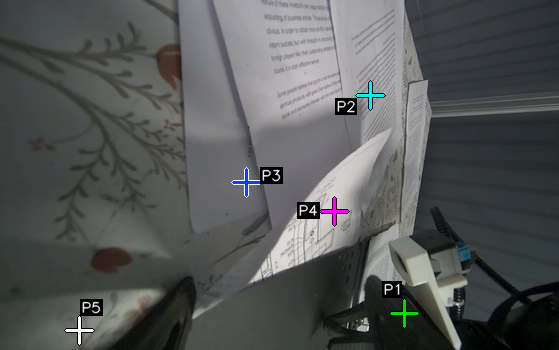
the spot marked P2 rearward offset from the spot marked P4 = 3.3cm
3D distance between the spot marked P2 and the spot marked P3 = 19.8cm
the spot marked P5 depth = 6.8cm
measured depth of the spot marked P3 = 11.4cm
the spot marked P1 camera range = 7.0cm
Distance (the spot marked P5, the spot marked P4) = 18.3cm
